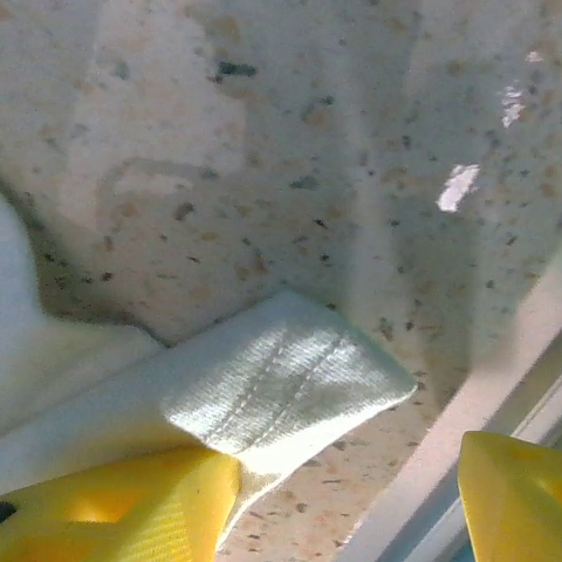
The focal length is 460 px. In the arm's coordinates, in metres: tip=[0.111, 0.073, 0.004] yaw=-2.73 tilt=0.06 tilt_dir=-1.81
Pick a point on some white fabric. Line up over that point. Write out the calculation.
White fabric: pixel (272, 385)
Where the gripper would land: (338, 455)
Offset right in the picture ≈ -0.012 m
Offset up in the picture ≈ 0.023 m
Picture right, in the arm's axes = (cos(yaw), sin(yaw)) = (cos(-2.73), sin(-2.73)) = (-0.916, -0.400)
Picture up, in the arm's axes = (-sin(yaw), cos(yaw)) = (0.400, -0.916)
Move = offset right × picture right + offset up × picture up = -0.012 × (-0.916, -0.400) + 0.023 × (0.400, -0.916) = (0.020, -0.016) m
New position = tip + move = (0.111, 0.073) + (0.020, -0.016) = (0.131, 0.057) m
Length of the move = √(0.020² + (-0.016)²) = 0.026 m
Already lined up (within 0.02 m)? 0.026 ≥ 0.02, so no
